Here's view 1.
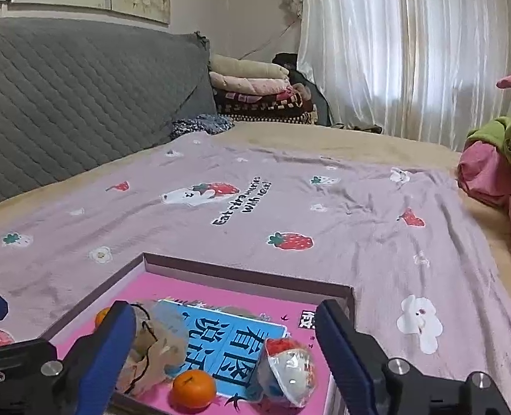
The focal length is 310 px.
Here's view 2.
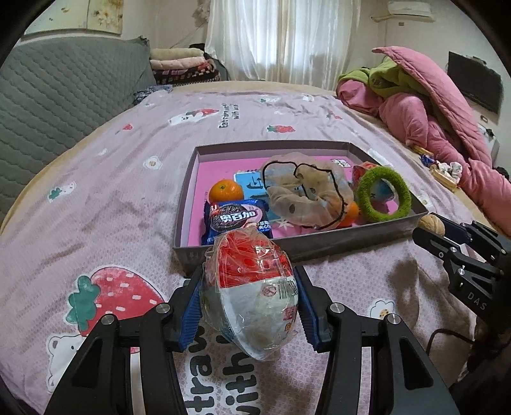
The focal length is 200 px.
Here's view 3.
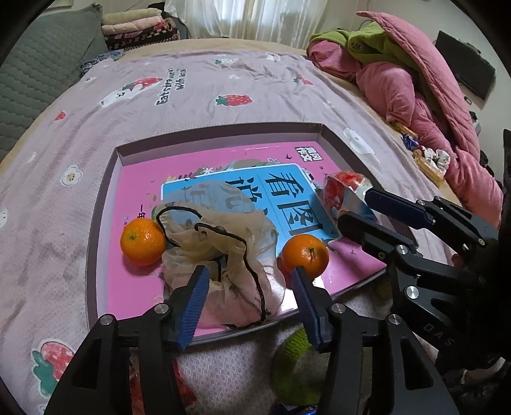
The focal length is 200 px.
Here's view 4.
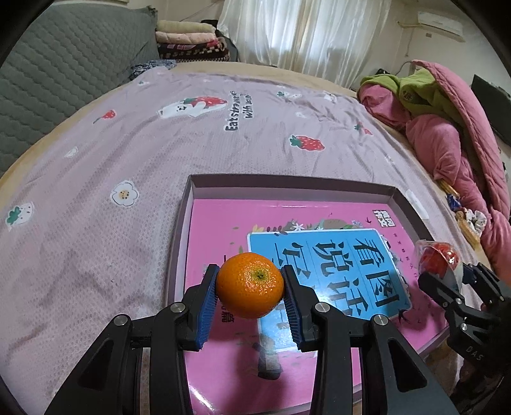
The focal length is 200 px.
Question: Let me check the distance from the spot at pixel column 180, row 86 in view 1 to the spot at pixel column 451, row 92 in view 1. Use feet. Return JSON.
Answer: {"answer_ft": 7.5}

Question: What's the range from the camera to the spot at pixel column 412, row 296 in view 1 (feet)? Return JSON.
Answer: {"answer_ft": 1.2}

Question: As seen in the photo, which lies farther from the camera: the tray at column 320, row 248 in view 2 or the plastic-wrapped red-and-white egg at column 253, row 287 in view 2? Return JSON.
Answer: {"answer": "tray"}

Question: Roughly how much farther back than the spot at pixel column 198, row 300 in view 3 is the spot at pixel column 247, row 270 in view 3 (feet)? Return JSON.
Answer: {"answer_ft": 0.1}

